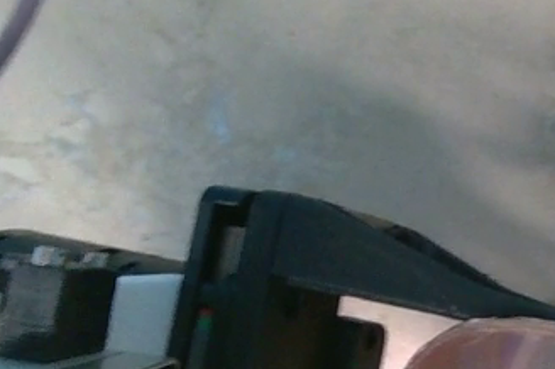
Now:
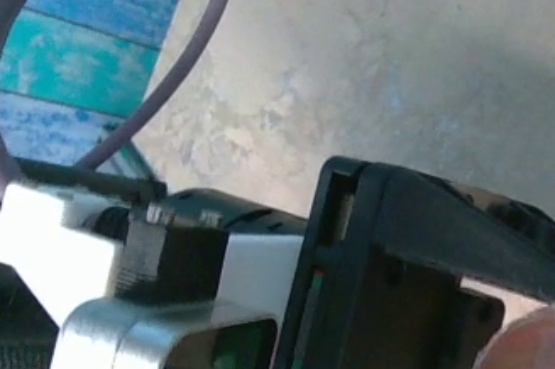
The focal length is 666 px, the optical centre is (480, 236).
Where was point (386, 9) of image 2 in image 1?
[204, 30]
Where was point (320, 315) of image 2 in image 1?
[215, 364]
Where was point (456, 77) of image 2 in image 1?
[290, 104]
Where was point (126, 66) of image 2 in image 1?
out of view
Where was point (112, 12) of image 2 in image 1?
out of view
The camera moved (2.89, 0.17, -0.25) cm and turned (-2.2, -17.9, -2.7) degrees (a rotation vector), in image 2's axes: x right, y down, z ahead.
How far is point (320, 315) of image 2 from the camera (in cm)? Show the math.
Same point in image 1: (215, 364)
Lens distortion: small
With the camera's turn undone = (215, 364) rotated by (2.2, 17.9, 2.7) degrees = (432, 323)
Parallax in x = 432 - 320 = 112 px
Pixels from centre = 432 - 480 = -48 px
Depth = (focal length * move right - pixels from centre * move ahead) / parallax = (666 * 2.89 - (-48) * (-0.25)) / 112 = (1924.74 - 12) / 112 = 1912.74 / 112 = 17.1 cm
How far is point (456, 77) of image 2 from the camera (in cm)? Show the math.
Same point in image 1: (290, 104)
Lens distortion: small
With the camera's turn undone = (290, 104) rotated by (2.2, 17.9, 2.7) degrees = (509, 79)
Parallax in x = 509 - 456 = 53 px
Pixels from centre = 509 - 480 = 29 px
Depth = (focal length * move right - pixels from centre * move ahead) / parallax = (666 * 2.89 - 29 * (-0.25)) / 53 = (1924.74 - (-7.25)) / 53 = 1931.99 / 53 = 36.5 cm
